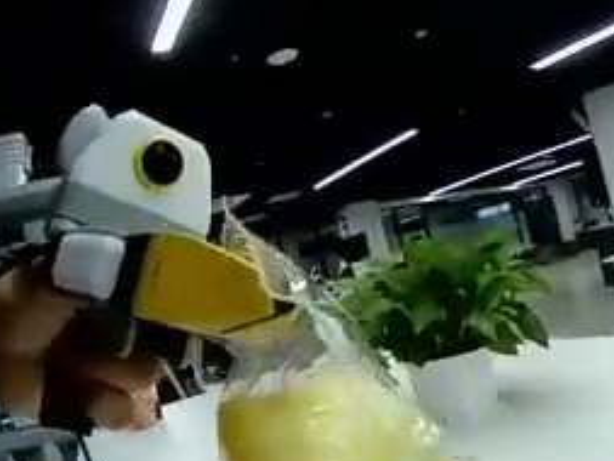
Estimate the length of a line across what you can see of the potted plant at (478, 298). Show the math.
True size: about 25.9 cm
Endpoints: (401, 362), (521, 263)
Apparent size = sqrt((521 - 401)^2 + (362 - 263)^2) = 156 px
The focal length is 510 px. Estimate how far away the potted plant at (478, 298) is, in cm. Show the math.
Depth = focal length * true size / apparent size = 510 * 25.9 / 156 = 84.7 cm
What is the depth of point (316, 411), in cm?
10.3
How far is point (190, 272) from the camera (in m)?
0.136
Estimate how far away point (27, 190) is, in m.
1.939
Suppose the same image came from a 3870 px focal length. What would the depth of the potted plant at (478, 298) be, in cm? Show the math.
Depth = focal length * true size / apparent size = 3870 * 25.9 / 156 = 642.5 cm
